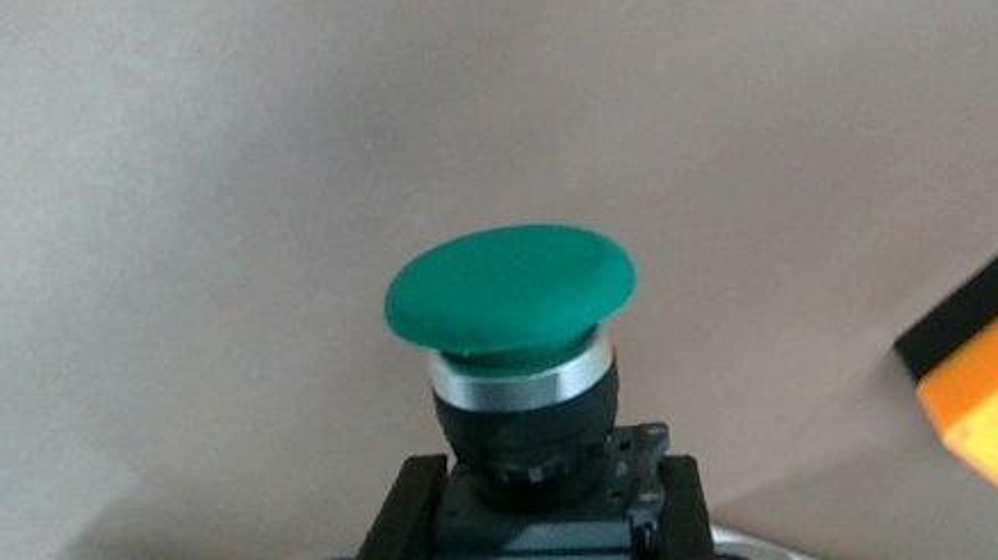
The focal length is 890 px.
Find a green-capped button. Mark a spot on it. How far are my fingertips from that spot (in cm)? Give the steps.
Where the fingertips would meet: pixel (549, 501), depth ≈ 16.4 cm
Green-capped button: pixel (506, 297), depth ≈ 13.3 cm
Forward = object depth − fingertip depth = 13.3 − 16.4 = -3.1 cm
Right of the fingertips ≈ -0.4 cm
Down from the fingertips ≈ -4.2 cm
Distance = √(forward² + right² + down²) = √((-3.1)² + (-0.4)² + (-4.2)²) = 5.2 cm
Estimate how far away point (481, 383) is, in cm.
12.9
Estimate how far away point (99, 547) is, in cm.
45.0
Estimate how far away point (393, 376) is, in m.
0.412
